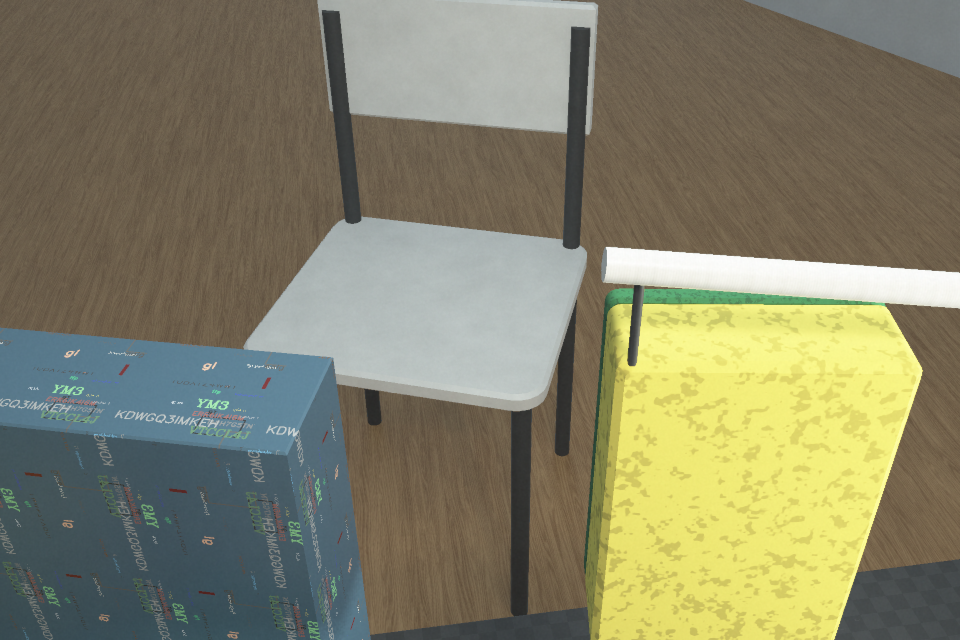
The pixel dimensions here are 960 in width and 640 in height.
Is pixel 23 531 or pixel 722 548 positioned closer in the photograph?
pixel 722 548

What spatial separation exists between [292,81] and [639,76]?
1.242 metres

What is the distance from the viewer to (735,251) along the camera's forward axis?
2.414 meters

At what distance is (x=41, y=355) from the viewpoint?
0.350 m

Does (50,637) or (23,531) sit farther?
(50,637)

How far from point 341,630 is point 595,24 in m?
1.125

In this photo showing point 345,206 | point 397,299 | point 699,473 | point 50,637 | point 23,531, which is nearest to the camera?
point 699,473

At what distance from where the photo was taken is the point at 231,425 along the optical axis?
1.039 feet

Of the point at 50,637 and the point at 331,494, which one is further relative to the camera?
the point at 50,637

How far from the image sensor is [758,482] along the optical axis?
0.239 m

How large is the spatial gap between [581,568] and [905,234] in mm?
1429

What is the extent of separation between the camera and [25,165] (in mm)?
2888

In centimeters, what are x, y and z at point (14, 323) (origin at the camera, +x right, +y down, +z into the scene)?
(-107.9, 0.8, 220.7)

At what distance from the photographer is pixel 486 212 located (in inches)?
102.43

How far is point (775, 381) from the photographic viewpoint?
0.220 metres

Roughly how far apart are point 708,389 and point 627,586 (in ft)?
0.236

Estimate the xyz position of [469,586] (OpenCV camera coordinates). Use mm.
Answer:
(-17, 439, 1568)

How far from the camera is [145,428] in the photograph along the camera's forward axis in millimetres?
316

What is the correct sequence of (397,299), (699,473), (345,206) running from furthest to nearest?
(345,206) → (397,299) → (699,473)

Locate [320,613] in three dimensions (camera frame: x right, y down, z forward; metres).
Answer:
(-0.060, 0.110, 0.358)

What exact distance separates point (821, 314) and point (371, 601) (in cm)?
141.5

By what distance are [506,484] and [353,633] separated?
1362 mm

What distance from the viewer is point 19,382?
0.337 metres
